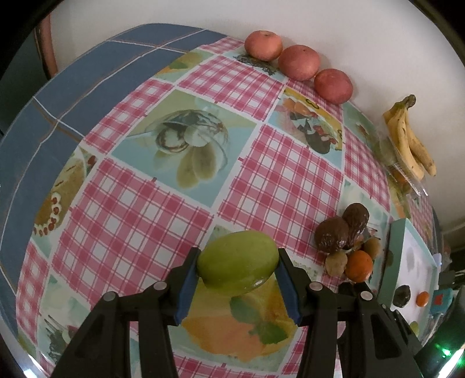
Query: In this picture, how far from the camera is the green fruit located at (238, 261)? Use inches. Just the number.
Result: 3.6
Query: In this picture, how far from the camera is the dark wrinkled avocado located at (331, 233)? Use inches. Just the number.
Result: 5.7
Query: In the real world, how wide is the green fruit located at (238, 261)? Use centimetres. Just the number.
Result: 4.7
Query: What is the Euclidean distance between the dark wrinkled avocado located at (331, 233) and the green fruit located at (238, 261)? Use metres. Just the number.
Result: 0.101
